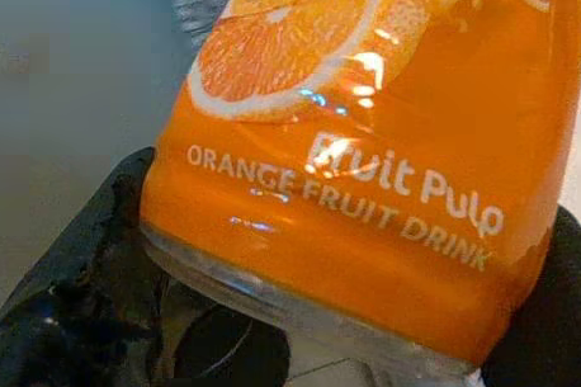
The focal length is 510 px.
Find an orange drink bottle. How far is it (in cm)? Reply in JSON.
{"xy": [353, 184], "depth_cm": 5.7}
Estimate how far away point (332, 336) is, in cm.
6.6
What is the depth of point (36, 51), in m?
0.549
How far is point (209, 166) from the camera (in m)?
0.064
